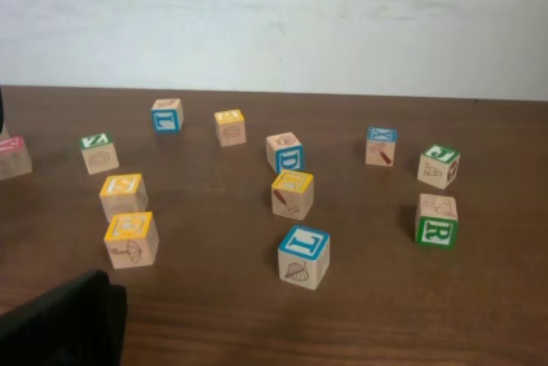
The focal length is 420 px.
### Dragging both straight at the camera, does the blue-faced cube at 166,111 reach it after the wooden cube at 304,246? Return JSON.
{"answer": "yes"}

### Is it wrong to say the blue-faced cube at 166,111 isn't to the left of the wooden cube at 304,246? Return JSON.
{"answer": "yes"}

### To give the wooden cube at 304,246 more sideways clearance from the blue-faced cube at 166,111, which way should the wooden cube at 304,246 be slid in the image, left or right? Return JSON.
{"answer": "right"}

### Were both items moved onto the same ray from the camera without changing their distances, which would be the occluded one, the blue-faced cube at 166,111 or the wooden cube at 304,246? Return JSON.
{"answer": "the blue-faced cube"}

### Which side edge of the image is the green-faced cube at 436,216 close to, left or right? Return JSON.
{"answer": "right"}

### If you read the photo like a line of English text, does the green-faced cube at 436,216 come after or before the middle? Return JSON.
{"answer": "after"}

